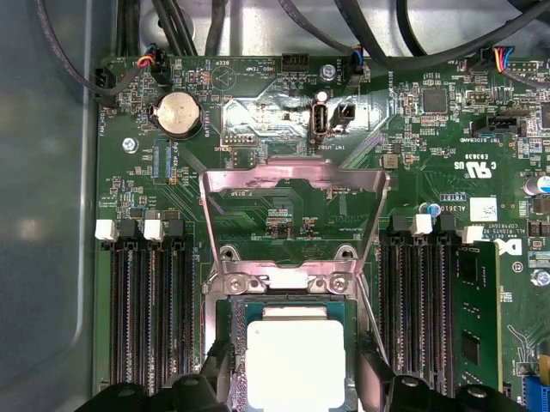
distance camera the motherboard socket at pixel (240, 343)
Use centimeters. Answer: 15.5 cm
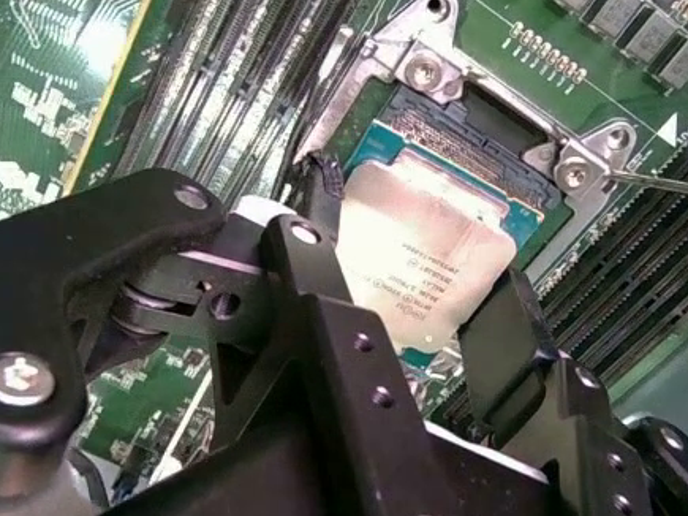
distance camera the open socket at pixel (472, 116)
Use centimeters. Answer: 15.8 cm
